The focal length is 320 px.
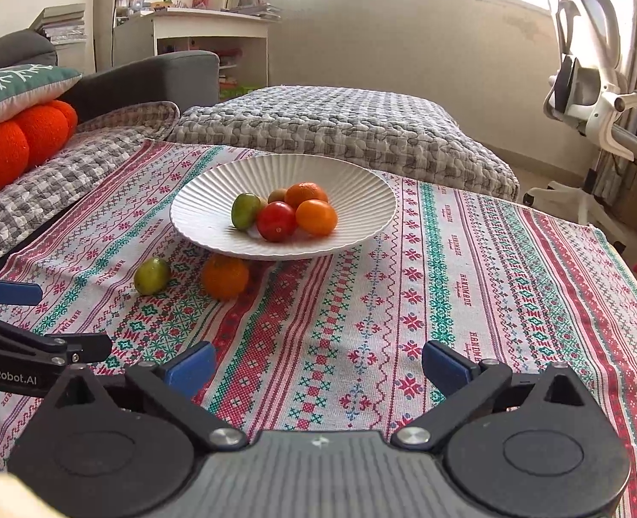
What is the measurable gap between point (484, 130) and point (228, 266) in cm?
196.0

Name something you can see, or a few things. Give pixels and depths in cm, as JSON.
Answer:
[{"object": "red tomato", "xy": [275, 221], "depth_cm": 27.3}, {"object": "green fruit", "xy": [151, 275], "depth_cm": 22.5}, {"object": "white ribbed plate", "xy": [356, 189], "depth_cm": 33.3}]

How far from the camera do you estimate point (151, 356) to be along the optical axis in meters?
0.187

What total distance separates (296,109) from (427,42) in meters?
1.525

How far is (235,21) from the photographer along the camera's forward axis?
1236 mm

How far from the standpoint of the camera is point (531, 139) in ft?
5.145

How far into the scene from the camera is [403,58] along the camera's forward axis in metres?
1.550

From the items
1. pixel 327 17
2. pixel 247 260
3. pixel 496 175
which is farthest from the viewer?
pixel 327 17

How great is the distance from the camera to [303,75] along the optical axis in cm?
175.6

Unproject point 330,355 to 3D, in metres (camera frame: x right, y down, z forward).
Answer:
(0.008, 0.061, 0.194)

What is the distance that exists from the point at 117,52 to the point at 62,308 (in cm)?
128.7

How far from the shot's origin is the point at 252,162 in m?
0.365

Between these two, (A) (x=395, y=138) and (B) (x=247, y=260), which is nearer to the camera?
(B) (x=247, y=260)

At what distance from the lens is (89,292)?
22.7cm

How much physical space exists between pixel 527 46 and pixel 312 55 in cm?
132.7

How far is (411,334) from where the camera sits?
210mm

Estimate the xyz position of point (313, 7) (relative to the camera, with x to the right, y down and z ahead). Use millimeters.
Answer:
(-30, -1521, 1479)

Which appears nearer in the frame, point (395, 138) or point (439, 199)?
point (439, 199)
